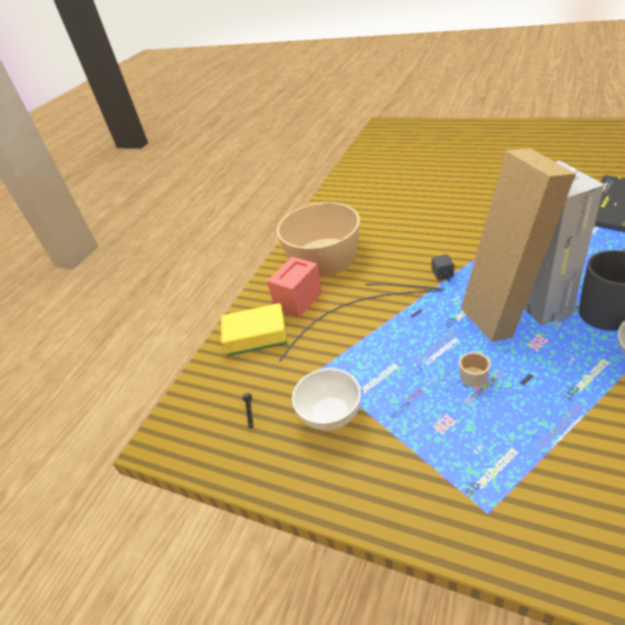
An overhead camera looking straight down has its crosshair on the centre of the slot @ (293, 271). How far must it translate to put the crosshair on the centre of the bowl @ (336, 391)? Around 0.248 meters.
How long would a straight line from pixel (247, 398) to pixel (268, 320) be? Around 0.136 meters.
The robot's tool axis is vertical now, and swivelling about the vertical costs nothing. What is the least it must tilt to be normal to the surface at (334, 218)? Around 80 deg.
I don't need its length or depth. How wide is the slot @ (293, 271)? Around 0.026 meters.
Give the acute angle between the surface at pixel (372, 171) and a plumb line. Around 90 deg.
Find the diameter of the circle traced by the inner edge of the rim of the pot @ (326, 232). Around 0.142 meters.
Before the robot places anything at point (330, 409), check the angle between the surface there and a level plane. Around 0 deg.
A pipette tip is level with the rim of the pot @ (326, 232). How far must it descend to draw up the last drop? Around 0.071 meters.
